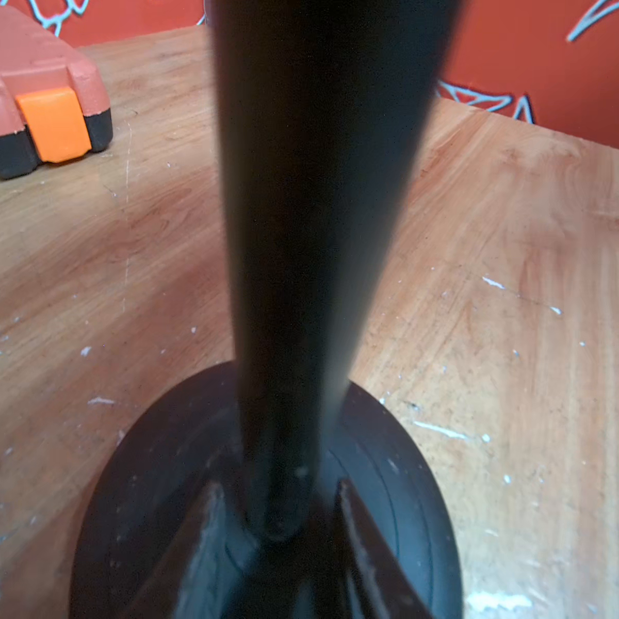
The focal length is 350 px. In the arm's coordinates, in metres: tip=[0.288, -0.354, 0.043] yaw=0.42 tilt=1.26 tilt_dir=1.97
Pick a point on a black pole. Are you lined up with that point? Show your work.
Black pole: at (324, 69)
Where the gripper would land if lowered straight down: (274, 495)
Error right in the picture ≈ -0.002 m
Error up in the picture ≈ 0.001 m
Picture right, in the arm's axes = (cos(yaw), sin(yaw)) = (cos(0.42), sin(0.42)) = (0.913, 0.408)
Picture up, in the arm's axes = (-sin(yaw), cos(yaw)) = (-0.408, 0.913)
Move = error right × picture right + error up × picture up = -0.002 × (0.913, 0.408) + 0.001 × (-0.408, 0.913) = (-0.002, 0.000) m
Goal = tip + move = (0.288, -0.354) + (-0.002, 0.000) = (0.286, -0.354) m
Distance to move = √((-0.002)² + 0.000²) = 0.002 m
Lined up (within 0.02 m)? 0.002 < 0.02, so yes
